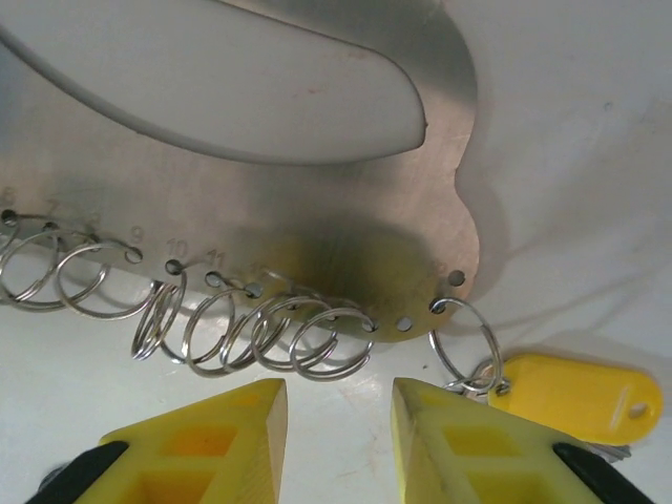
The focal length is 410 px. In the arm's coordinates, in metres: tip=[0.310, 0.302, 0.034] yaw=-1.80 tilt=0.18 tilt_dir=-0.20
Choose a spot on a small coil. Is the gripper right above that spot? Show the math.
Small coil: pixel (267, 330)
Going straight down, the gripper lands at: (339, 356)
Error right in the picture ≈ -0.019 m
Error up in the picture ≈ 0.008 m
Picture right, in the arm's axes = (cos(yaw), sin(yaw)) = (cos(-1.80), sin(-1.80)) = (-0.227, -0.974)
Picture up, in the arm's axes = (-sin(yaw), cos(yaw)) = (0.974, -0.227)
Move = error right × picture right + error up × picture up = -0.019 × (-0.227, -0.974) + 0.008 × (0.974, -0.227) = (0.012, 0.017) m
Target = tip + move = (0.310, 0.302) + (0.012, 0.017) = (0.322, 0.319) m
Distance to move = √(0.012² + 0.017²) = 0.021 m
Lined up (within 0.02 m)? 0.021 ≥ 0.02, so no
